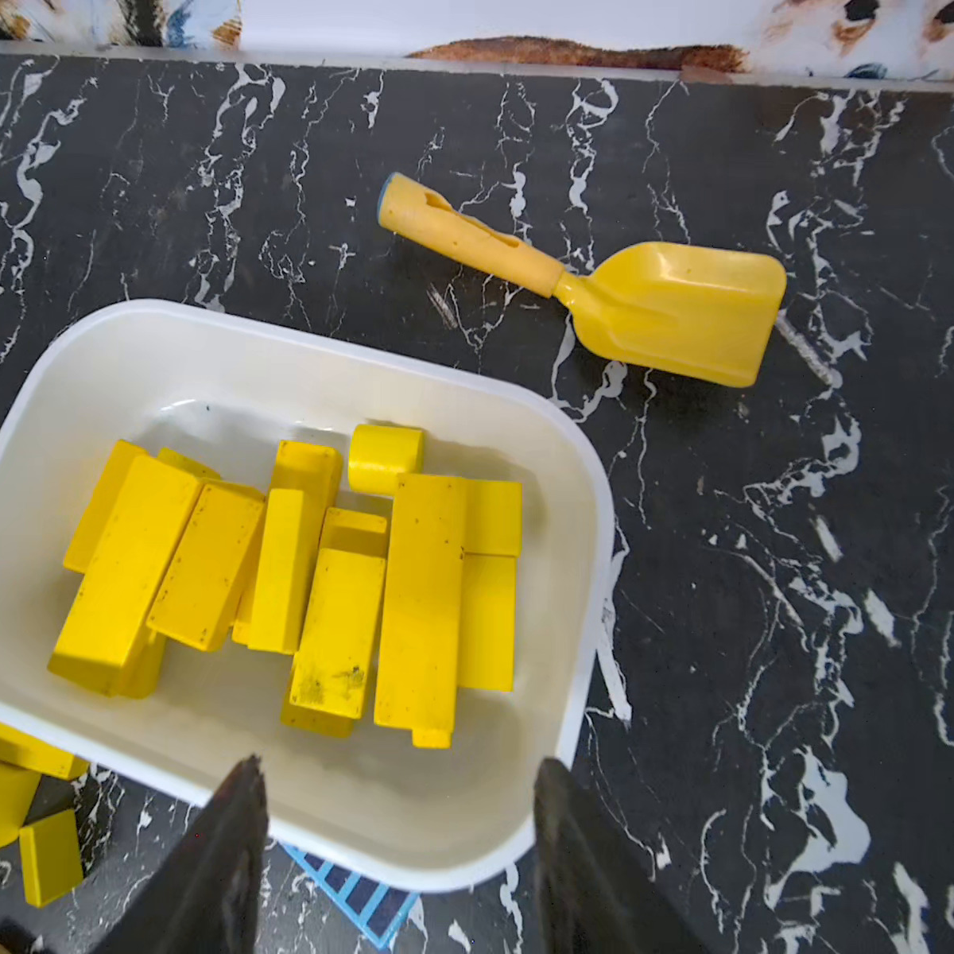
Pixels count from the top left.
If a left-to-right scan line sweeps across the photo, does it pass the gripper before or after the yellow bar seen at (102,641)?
After

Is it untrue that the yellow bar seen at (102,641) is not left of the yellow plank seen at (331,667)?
Yes

